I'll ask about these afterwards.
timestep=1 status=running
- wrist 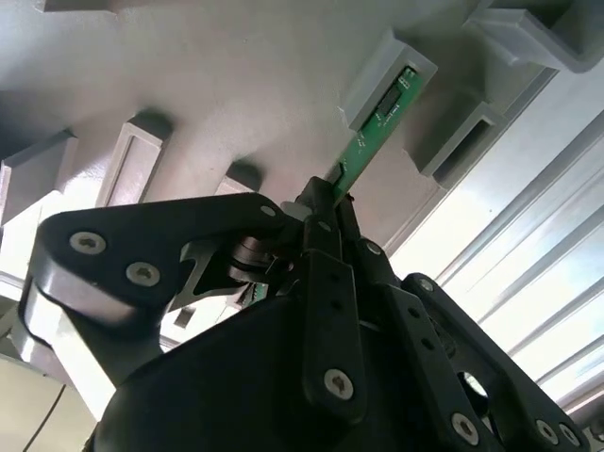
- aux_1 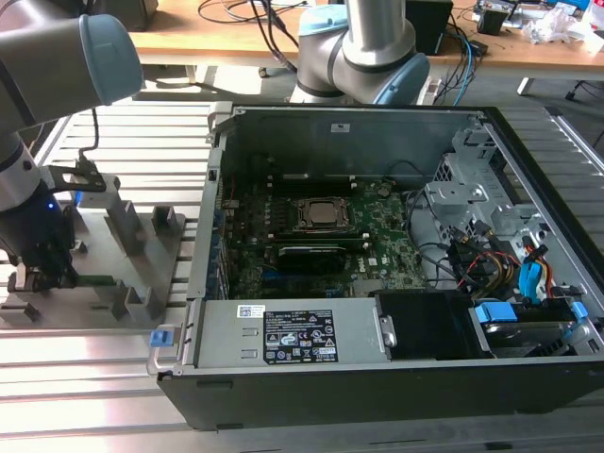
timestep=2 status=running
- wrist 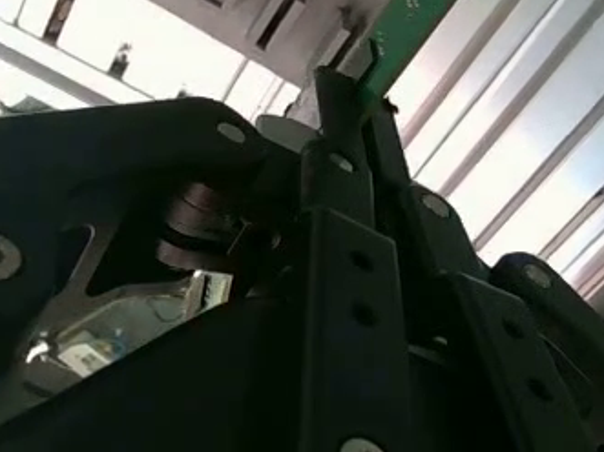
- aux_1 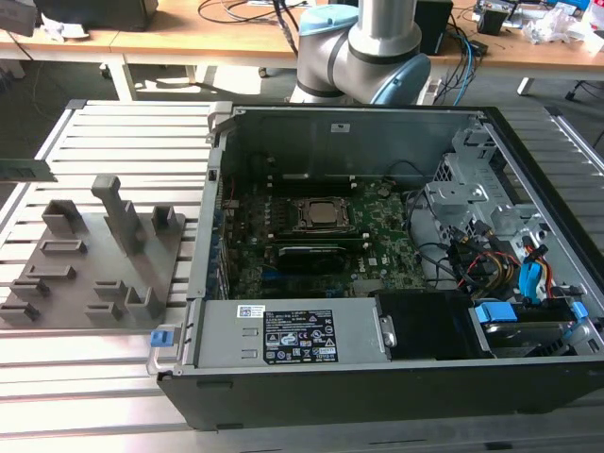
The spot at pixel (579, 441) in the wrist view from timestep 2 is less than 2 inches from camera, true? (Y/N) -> N
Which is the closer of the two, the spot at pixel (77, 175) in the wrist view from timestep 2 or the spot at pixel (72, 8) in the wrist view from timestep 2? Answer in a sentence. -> Pretty sure it's the spot at pixel (77, 175) in the wrist view from timestep 2.
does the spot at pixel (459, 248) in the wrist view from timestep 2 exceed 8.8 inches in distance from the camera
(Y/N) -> N
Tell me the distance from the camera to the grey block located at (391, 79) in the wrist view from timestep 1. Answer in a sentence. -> The depth is 5.4 inches.
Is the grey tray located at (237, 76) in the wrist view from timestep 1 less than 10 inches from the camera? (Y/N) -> Y
